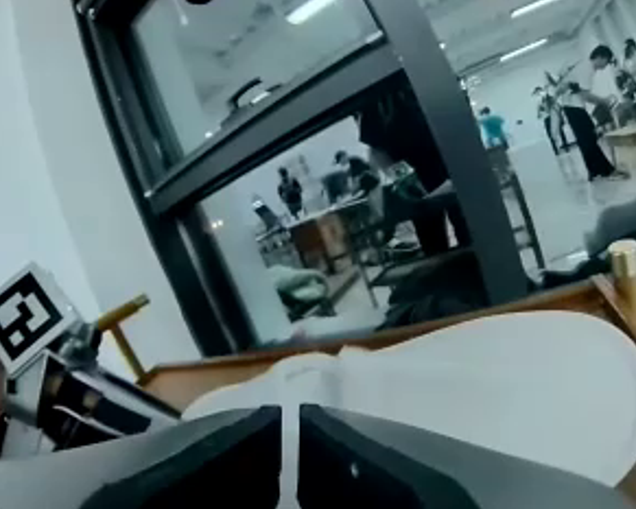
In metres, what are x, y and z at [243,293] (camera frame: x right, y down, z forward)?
(-0.305, 0.164, 1.332)

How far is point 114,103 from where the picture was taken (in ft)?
3.107

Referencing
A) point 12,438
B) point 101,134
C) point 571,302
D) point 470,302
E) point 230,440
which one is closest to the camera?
point 230,440

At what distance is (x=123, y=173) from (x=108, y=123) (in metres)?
0.197

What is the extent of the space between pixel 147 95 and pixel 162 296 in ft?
2.448

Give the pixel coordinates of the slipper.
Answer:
[492, 383]

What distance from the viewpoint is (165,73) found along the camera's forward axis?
106.8 centimetres

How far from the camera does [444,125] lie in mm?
550

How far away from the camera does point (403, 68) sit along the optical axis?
1.908 ft

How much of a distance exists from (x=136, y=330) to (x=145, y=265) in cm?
21.5

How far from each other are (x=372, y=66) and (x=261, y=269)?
103.1 centimetres

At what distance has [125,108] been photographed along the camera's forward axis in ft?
3.188

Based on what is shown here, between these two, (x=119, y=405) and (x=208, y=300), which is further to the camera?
(x=208, y=300)

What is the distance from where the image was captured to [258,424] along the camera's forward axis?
91mm

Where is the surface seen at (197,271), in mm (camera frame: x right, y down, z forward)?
(-434, 65, 1143)

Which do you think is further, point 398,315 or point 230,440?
point 398,315

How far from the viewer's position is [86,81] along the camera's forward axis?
909mm

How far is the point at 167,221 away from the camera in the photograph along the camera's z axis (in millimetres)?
1072
